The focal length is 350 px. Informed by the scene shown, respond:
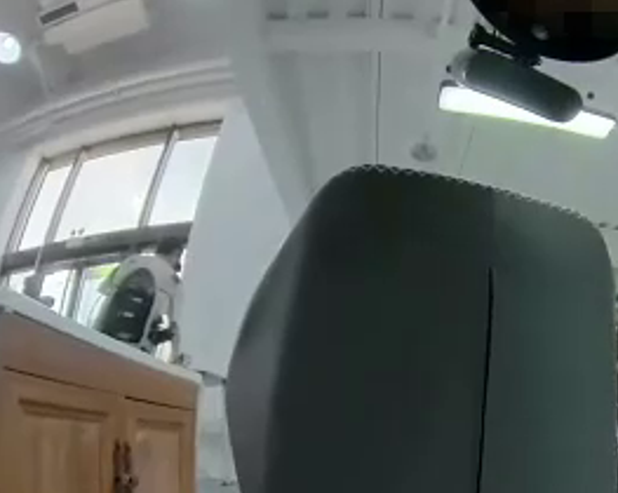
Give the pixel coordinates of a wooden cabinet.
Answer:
(41, 451)

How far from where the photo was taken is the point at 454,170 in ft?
10.027

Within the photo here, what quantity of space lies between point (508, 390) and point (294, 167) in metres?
2.937

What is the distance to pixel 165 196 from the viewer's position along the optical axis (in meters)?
4.801

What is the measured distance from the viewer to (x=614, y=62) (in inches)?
70.41

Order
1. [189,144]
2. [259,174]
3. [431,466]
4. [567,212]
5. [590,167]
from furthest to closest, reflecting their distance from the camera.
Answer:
[189,144], [259,174], [590,167], [567,212], [431,466]

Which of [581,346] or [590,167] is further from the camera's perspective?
[590,167]

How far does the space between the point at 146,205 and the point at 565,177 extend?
4647 millimetres

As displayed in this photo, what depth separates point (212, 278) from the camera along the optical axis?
369.8 centimetres

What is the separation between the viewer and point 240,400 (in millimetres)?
310

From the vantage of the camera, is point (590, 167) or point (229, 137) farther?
point (229, 137)

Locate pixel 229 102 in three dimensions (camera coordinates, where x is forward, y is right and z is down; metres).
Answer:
(5.009, -1.065, -1.870)

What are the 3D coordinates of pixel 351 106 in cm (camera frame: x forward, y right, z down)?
(271.0, 26.2, -101.6)

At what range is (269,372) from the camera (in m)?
0.274

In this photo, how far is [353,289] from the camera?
273mm

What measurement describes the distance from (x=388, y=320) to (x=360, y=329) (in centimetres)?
2.3

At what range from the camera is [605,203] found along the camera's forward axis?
289.1 cm

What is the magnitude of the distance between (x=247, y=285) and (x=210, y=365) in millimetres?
819
